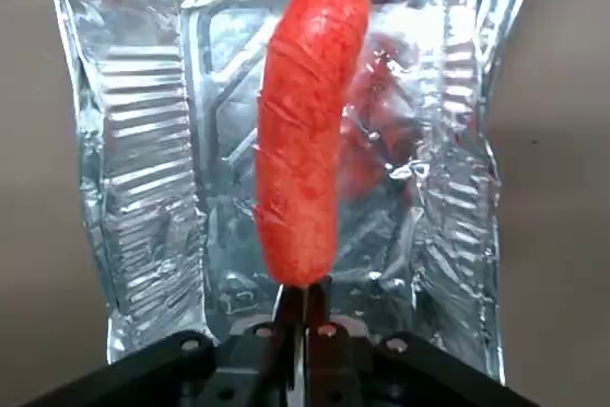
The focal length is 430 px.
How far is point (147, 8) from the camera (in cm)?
16.1
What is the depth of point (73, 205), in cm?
20.4
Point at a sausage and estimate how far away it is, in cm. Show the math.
Position in the image: (318, 38)
Edges: (258, 120), (339, 132)
Size in the image = sqrt((339 - 258)^2 + (132 - 120)^2) = 82 px
Actual size ≈ 2.3 cm
Distance = focal length * actual size / size in the image = 430 * 2.3 / 82 = 12.1 cm
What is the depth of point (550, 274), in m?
0.188
